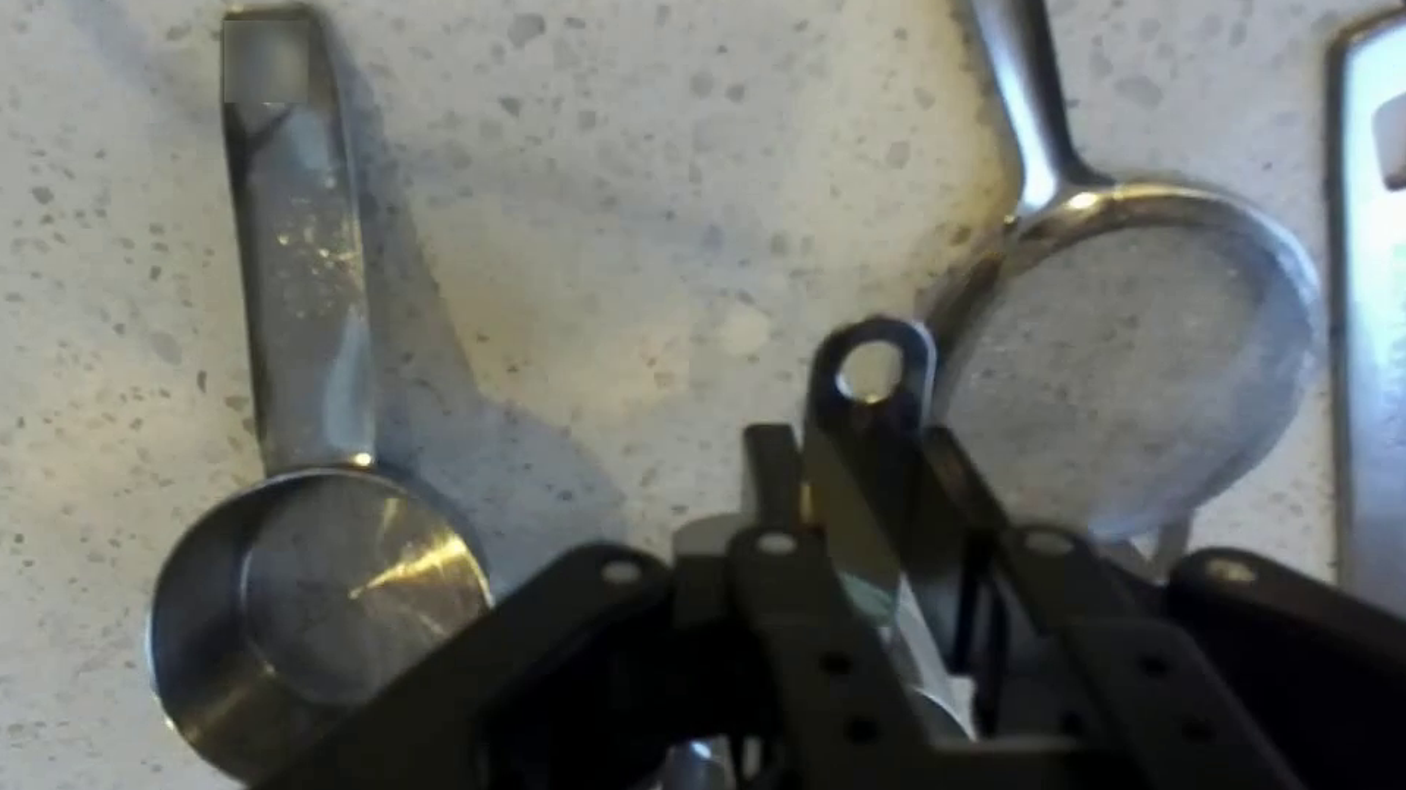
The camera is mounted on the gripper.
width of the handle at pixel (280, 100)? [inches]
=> 0.7 in
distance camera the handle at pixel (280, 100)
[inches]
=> 6.3 in
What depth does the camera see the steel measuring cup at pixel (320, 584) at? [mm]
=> 202 mm
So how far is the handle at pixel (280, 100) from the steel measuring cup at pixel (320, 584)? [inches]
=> 3.6 in
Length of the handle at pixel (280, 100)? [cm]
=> 7.0 cm
